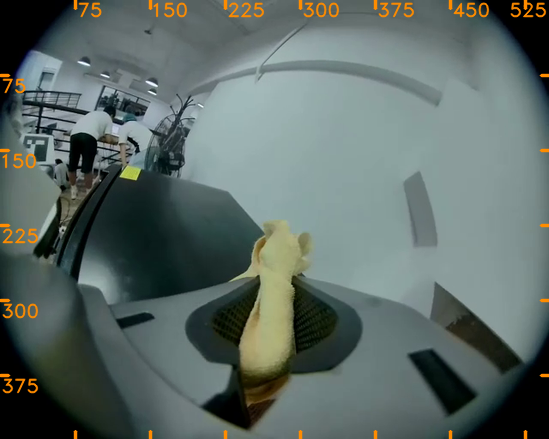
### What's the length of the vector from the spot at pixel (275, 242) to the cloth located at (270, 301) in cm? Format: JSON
{"estimate_cm": 4.9}

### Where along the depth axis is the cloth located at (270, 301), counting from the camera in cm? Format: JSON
{"estimate_cm": 9.1}

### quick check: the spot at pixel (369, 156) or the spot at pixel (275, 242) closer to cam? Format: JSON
{"estimate": "spot at pixel (275, 242)"}

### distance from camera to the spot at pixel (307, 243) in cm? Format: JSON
{"estimate_cm": 11.5}

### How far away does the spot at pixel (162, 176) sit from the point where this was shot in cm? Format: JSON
{"estimate_cm": 29.1}

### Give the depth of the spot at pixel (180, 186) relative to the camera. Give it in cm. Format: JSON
{"estimate_cm": 31.6}

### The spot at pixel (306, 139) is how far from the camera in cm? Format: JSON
{"estimate_cm": 56.8}

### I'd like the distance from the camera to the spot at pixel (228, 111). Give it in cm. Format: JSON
{"estimate_cm": 95.2}

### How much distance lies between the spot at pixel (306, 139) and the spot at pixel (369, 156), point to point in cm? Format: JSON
{"estimate_cm": 29.5}

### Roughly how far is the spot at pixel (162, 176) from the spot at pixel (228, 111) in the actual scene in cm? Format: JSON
{"estimate_cm": 106.7}

